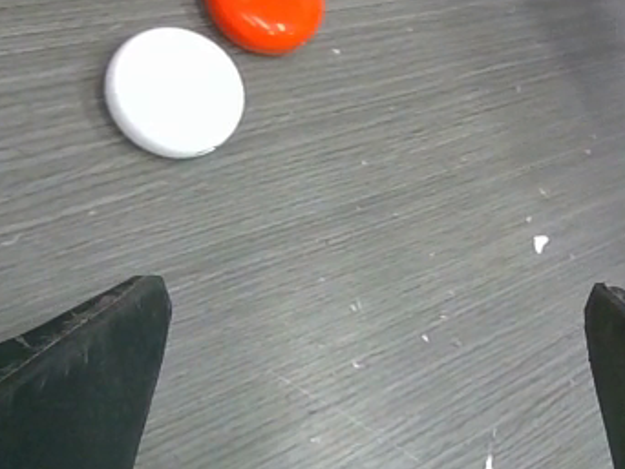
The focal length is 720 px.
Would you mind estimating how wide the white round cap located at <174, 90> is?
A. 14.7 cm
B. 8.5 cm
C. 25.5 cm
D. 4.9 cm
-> D
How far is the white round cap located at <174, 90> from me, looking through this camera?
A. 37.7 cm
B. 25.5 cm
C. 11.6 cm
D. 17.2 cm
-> B
